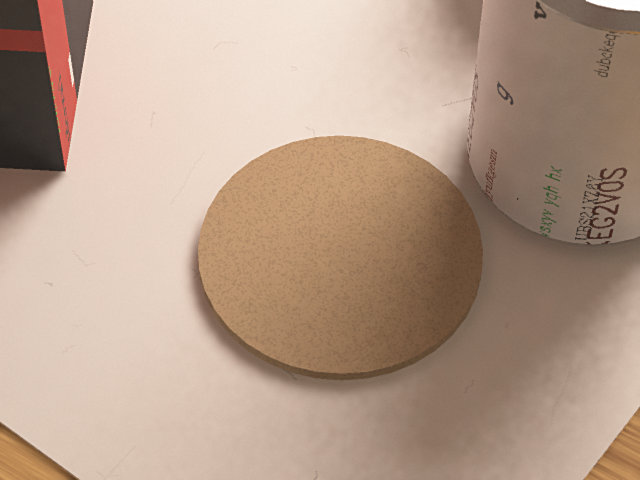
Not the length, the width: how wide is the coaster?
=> 3.4 inches
